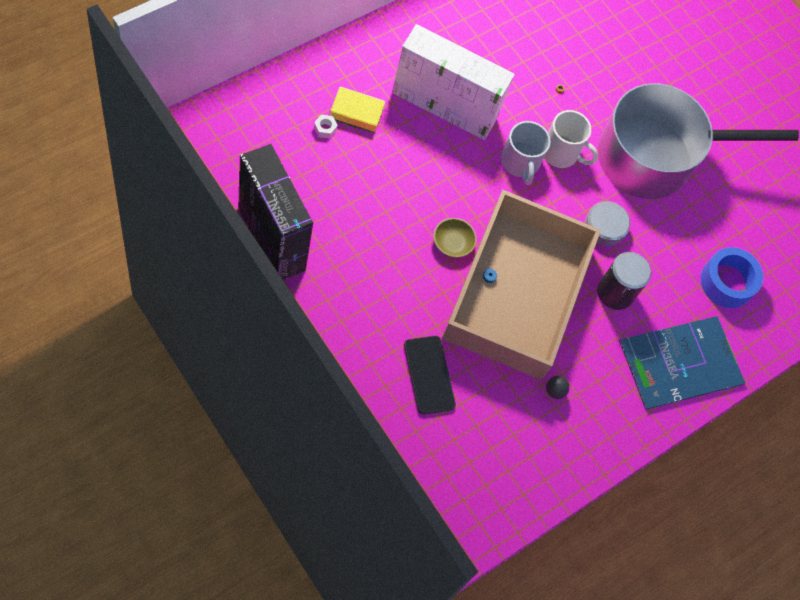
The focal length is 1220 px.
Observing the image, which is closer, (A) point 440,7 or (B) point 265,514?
(A) point 440,7

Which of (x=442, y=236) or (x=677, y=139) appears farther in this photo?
(x=677, y=139)

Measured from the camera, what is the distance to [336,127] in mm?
2387

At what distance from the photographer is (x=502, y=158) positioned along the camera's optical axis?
241.6 centimetres

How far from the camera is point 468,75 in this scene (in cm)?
230.1

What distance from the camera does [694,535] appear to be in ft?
9.912

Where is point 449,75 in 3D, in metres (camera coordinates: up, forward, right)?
(0.425, 2.315, 0.094)

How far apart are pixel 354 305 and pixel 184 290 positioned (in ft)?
1.314

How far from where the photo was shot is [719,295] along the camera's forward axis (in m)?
2.335

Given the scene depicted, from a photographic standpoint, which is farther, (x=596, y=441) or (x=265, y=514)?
(x=265, y=514)

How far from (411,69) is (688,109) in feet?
1.844

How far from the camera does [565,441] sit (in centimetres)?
220.9

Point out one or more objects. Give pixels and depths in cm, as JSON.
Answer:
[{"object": "box", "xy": [274, 211], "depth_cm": 208.9}, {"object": "phone", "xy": [429, 374], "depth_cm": 221.6}]

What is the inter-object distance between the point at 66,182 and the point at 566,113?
56.14 inches

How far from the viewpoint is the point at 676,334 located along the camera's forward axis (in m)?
2.315

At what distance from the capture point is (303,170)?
235.7 cm

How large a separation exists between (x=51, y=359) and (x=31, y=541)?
0.445m

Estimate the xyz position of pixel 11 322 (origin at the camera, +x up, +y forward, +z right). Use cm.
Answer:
(-5.5, 300.0, -95.4)
